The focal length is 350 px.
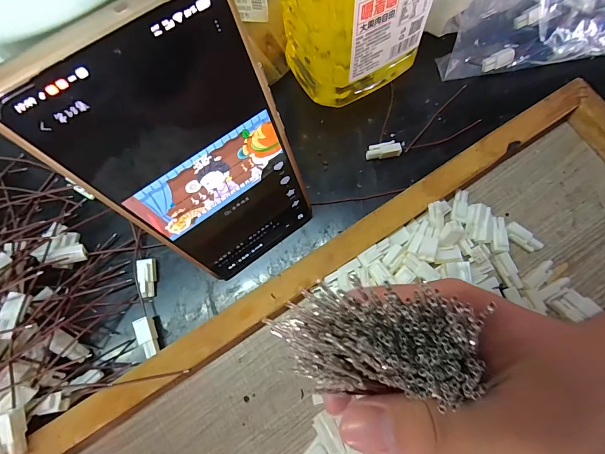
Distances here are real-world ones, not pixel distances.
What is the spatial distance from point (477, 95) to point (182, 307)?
0.28 m

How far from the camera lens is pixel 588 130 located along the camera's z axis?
0.821ft

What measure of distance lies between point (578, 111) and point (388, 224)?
180 millimetres

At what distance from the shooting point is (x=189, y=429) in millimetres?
225

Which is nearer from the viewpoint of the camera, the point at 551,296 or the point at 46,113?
the point at 46,113

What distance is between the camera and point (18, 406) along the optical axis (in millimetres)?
207

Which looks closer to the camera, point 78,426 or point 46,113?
point 46,113

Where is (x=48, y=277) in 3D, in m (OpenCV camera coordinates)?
(-0.166, 0.033, 0.246)

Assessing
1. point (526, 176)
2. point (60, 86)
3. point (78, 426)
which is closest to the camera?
point (60, 86)

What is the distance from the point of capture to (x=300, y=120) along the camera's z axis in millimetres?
273

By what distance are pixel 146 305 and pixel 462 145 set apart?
25.8 cm

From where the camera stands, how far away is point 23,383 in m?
0.21

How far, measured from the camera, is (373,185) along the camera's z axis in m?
0.26

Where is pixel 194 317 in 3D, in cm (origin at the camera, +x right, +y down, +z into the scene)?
(-7.1, 6.0, 24.3)

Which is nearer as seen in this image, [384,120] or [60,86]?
[60,86]

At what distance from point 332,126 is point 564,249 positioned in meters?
0.19

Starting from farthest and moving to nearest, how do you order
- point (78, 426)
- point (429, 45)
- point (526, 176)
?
point (429, 45)
point (526, 176)
point (78, 426)

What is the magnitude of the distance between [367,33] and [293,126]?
3.57 inches

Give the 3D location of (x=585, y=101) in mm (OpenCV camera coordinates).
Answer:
(216, -96, 247)

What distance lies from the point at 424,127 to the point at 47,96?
0.779 feet

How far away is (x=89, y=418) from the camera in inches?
8.31

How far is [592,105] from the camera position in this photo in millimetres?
244

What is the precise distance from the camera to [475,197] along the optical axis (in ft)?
0.82
